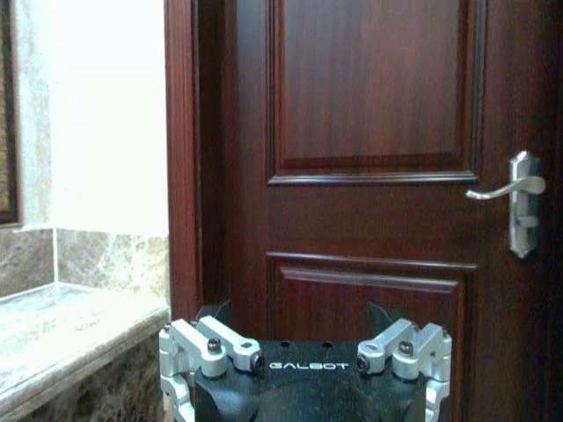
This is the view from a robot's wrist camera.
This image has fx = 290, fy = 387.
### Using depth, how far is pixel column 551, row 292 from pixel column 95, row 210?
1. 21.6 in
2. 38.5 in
2

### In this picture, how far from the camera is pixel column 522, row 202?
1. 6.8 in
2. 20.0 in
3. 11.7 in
2

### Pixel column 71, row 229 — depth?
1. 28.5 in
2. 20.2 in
1

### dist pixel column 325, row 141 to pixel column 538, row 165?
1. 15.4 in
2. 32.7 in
1

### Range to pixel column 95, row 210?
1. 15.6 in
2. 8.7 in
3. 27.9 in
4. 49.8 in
3

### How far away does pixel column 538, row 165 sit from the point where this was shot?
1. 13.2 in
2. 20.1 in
2

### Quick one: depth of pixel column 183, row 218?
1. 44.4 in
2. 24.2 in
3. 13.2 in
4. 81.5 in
2

